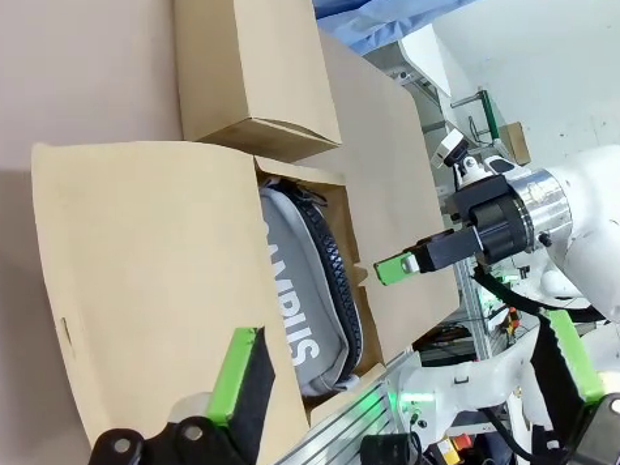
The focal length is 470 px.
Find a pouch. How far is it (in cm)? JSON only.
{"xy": [304, 307], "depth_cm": 45.1}
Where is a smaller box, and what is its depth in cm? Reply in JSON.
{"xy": [243, 59], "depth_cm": 41.1}
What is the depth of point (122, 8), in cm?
38.2
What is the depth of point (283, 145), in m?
0.51
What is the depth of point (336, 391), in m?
0.44
